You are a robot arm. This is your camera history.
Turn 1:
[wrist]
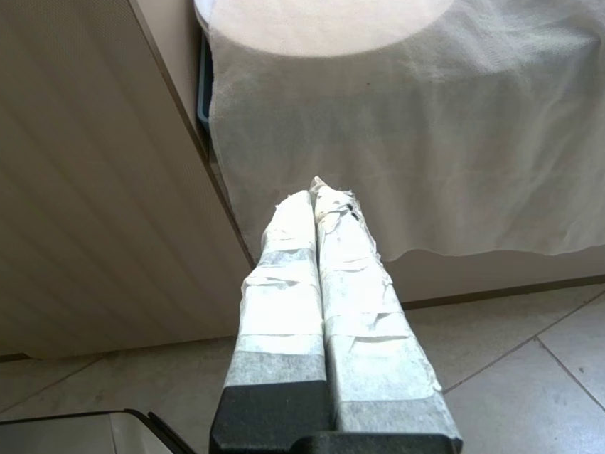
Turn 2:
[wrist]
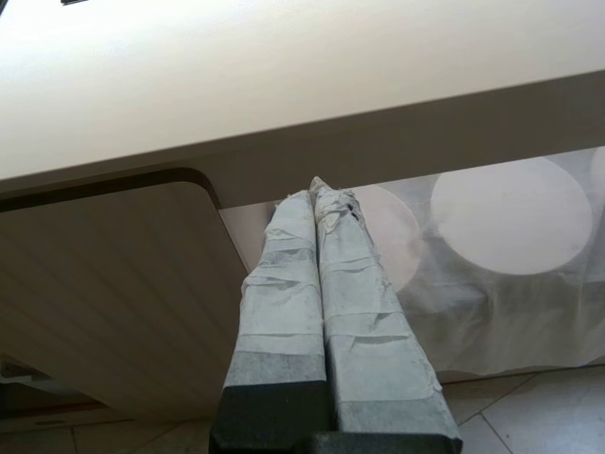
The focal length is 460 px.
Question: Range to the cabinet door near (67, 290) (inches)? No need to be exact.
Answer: 20 in

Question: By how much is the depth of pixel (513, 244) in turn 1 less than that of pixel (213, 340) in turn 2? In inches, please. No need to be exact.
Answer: 5 in

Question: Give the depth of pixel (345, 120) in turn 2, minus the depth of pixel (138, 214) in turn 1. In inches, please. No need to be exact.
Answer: -3 in

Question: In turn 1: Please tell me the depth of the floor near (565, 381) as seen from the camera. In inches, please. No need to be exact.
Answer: 25 in

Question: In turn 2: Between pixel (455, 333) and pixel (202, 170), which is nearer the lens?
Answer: pixel (202, 170)

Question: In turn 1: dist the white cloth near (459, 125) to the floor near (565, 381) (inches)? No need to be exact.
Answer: 18 in

